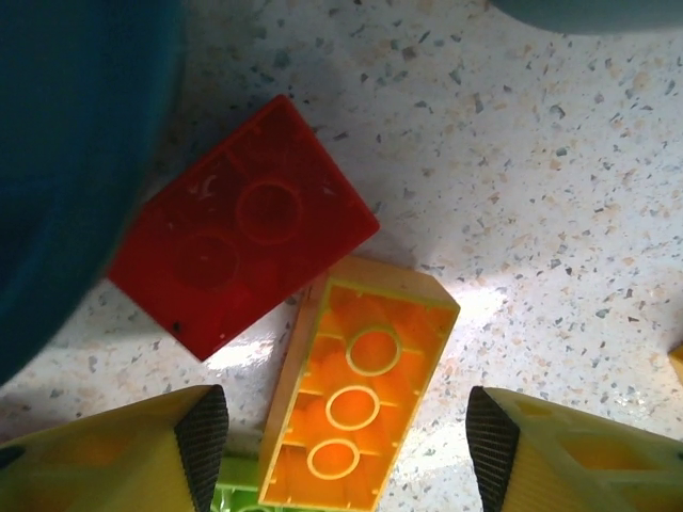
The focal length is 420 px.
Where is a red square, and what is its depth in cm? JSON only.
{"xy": [264, 212], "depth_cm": 8.2}
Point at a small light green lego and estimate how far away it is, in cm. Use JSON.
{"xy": [236, 495], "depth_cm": 12.0}
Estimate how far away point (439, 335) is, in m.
0.095
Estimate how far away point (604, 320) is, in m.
0.129
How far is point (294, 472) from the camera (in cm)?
10.6
